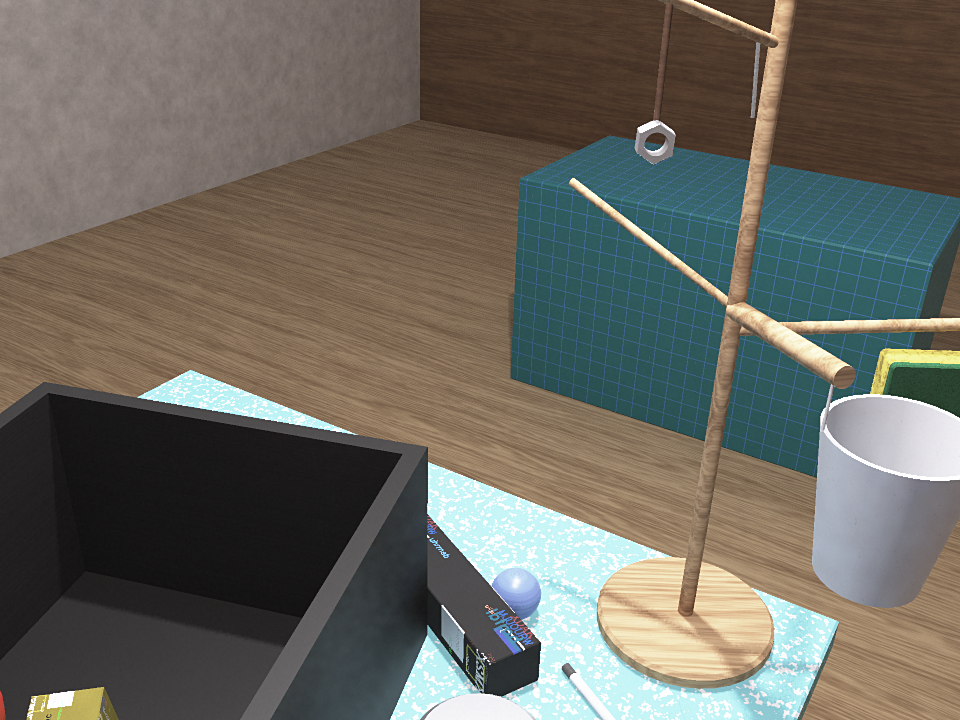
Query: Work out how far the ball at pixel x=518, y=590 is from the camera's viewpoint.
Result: 2.4 ft
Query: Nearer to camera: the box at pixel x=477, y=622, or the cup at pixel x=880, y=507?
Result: the cup
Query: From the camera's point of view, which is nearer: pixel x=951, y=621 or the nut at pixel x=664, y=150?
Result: the nut at pixel x=664, y=150
